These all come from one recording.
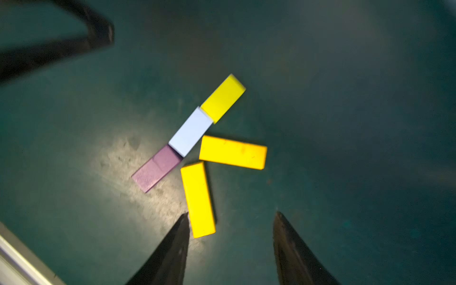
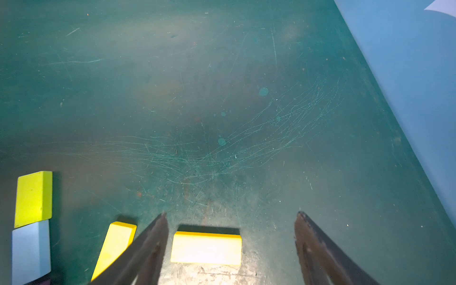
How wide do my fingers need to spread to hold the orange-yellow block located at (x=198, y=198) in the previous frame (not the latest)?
3.2 centimeters

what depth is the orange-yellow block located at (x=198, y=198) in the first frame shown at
21.4 centimeters

